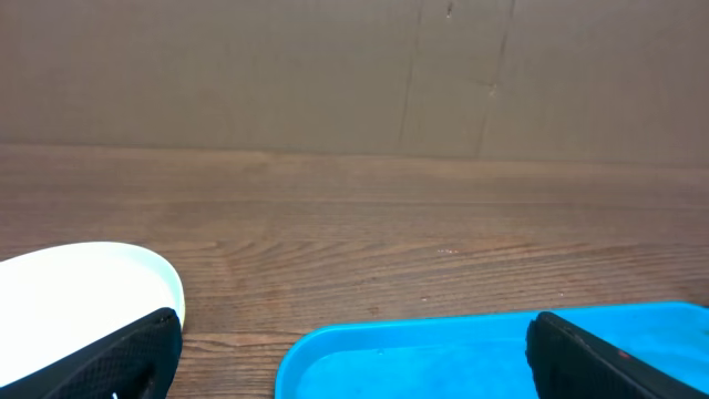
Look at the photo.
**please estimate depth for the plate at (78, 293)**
0.298 meters.

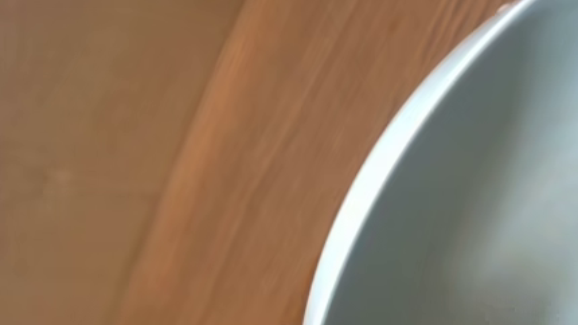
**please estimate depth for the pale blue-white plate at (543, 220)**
0.117 meters.

